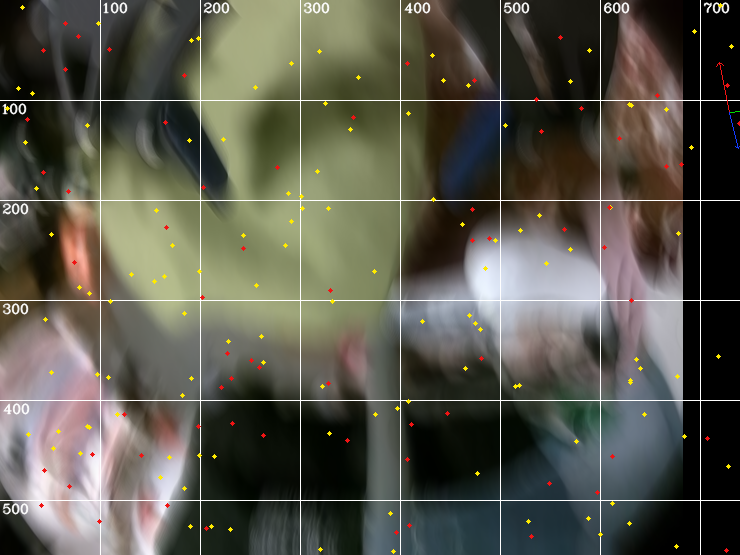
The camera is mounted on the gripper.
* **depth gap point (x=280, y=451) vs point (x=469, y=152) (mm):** 201
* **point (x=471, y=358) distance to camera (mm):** 398
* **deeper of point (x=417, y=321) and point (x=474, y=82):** point (x=417, y=321)
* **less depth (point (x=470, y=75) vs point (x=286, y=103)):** point (x=286, y=103)
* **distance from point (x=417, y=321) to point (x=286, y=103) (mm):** 372
